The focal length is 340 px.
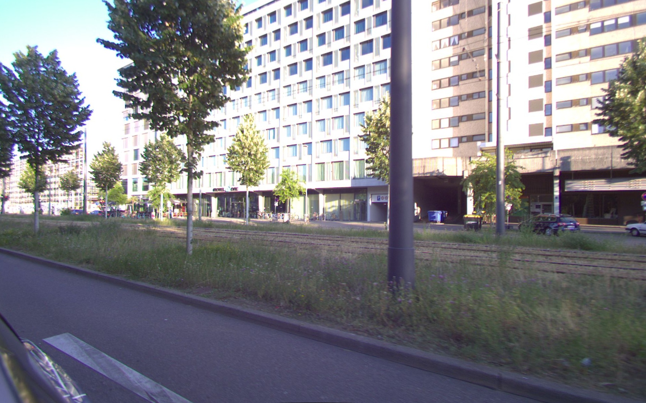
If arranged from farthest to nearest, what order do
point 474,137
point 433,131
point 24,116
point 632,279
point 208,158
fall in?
1. point 208,158
2. point 433,131
3. point 474,137
4. point 24,116
5. point 632,279

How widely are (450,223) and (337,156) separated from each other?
1553cm

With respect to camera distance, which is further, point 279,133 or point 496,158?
point 279,133

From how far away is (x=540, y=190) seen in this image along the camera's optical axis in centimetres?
3516

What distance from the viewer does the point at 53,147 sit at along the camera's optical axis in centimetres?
1349

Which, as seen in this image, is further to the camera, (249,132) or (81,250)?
(249,132)

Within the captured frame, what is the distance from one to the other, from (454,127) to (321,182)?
19.6 meters

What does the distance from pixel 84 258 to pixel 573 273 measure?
34.6 feet

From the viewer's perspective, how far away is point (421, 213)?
43854mm

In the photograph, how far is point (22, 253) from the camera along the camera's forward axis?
959 centimetres

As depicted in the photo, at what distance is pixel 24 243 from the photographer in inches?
410

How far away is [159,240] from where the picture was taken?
39.4 ft

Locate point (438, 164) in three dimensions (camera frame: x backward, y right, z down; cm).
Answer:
(-3251, 1164, -336)

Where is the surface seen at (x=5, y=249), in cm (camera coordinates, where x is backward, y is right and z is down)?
(-1057, -984, 151)

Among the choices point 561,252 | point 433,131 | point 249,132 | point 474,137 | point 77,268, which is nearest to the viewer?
point 77,268

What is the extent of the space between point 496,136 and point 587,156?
19.9 m

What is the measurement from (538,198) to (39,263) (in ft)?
143

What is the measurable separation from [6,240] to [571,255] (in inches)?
708

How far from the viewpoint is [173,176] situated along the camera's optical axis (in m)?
28.3

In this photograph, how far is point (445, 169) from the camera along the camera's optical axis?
107 feet

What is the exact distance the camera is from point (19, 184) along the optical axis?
144ft

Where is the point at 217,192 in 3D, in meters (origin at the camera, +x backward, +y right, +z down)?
(-55.41, -16.63, -1.20)

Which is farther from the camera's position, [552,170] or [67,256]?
[552,170]
